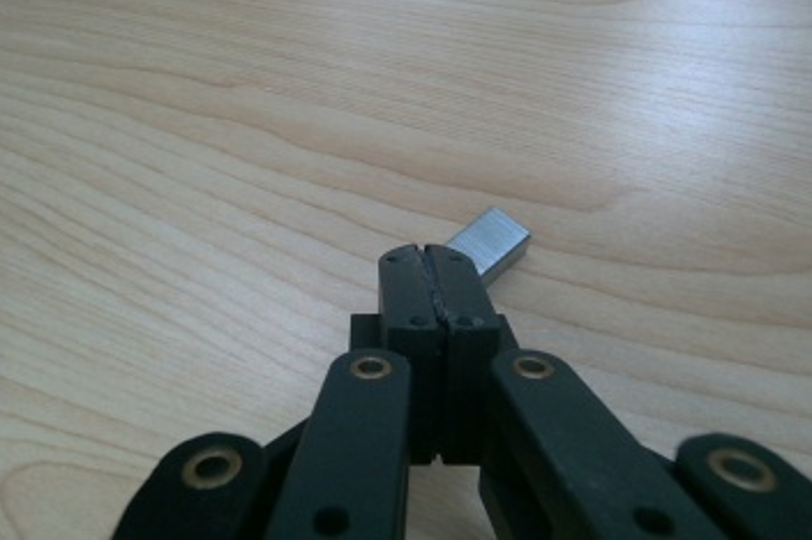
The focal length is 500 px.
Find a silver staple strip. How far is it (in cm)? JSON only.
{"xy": [492, 243], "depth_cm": 12.0}
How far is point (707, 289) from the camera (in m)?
0.12
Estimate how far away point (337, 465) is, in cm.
5.5
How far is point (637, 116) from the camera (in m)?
0.15
